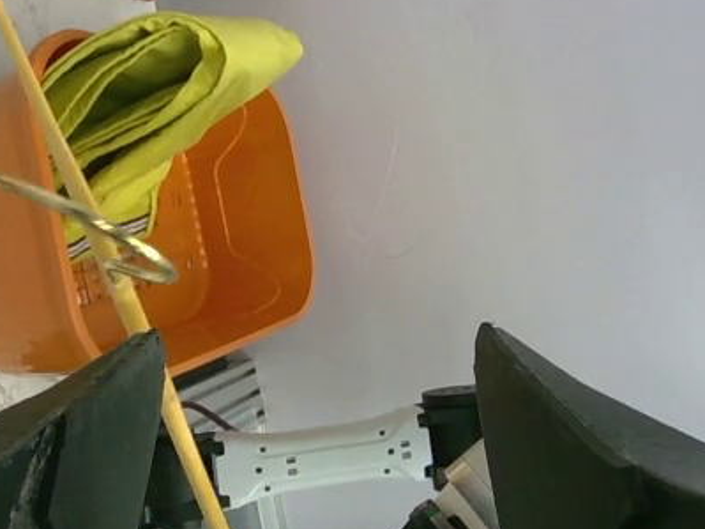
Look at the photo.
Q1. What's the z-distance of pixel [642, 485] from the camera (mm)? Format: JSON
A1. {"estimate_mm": 72}

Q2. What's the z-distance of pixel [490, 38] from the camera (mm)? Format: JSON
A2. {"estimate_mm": 796}

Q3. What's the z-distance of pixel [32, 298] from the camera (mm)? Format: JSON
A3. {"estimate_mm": 483}

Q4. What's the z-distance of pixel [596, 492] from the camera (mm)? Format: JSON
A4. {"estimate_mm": 83}

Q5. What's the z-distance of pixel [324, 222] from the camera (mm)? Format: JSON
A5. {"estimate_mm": 899}

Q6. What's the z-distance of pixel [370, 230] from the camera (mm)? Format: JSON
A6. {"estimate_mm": 876}

